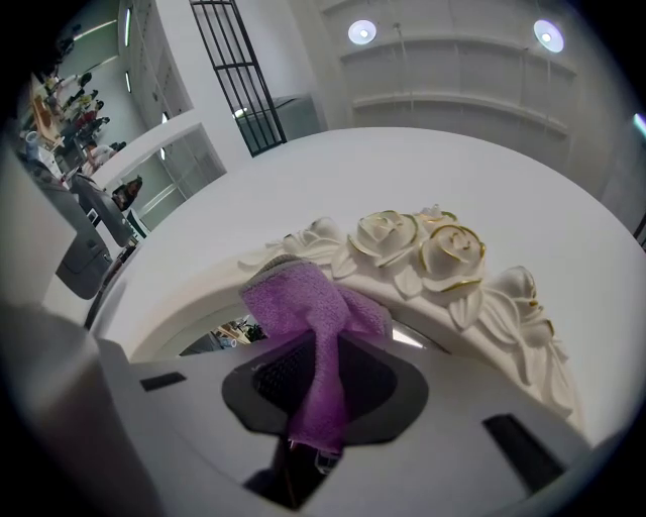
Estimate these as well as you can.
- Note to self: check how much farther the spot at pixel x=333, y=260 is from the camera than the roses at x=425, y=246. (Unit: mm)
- 30 millimetres.
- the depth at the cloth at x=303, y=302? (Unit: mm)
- 106 millimetres.
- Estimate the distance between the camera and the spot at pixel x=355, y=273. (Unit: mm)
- 113 millimetres.
